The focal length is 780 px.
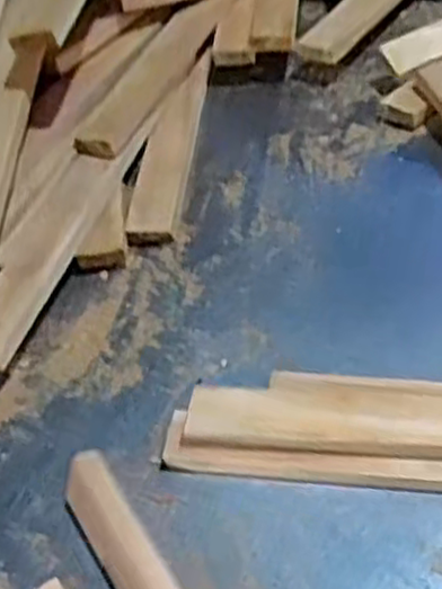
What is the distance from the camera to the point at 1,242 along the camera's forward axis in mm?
847

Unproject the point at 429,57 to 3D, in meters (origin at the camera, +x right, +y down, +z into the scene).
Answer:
(0.269, -0.299, 1.031)

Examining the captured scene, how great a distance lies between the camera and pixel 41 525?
67.2 centimetres

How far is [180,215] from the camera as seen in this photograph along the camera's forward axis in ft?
3.024

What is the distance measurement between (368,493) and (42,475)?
0.290m

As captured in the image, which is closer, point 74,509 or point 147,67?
point 74,509

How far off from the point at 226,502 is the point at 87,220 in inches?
14.94

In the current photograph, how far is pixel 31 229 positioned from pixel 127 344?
166mm

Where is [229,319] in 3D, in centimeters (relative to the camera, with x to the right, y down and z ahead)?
(1.0, 2.8, 81.5)

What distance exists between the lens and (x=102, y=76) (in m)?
1.027

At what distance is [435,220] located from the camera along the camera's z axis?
87.5 cm

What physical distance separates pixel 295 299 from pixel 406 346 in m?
0.126

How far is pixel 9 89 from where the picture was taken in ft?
3.086

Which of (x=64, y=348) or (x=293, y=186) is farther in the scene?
(x=293, y=186)

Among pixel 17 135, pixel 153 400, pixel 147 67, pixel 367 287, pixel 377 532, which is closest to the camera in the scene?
pixel 377 532

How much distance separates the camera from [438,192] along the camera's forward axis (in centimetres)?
90.3

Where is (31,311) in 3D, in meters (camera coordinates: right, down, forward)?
(-0.185, 0.022, 0.819)

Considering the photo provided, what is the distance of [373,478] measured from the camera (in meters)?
0.638

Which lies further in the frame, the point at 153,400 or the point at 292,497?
the point at 153,400

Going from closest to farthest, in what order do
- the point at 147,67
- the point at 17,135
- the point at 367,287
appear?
the point at 367,287 < the point at 17,135 < the point at 147,67

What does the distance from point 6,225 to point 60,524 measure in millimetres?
337

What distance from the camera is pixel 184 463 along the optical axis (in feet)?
2.228

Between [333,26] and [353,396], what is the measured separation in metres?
0.759
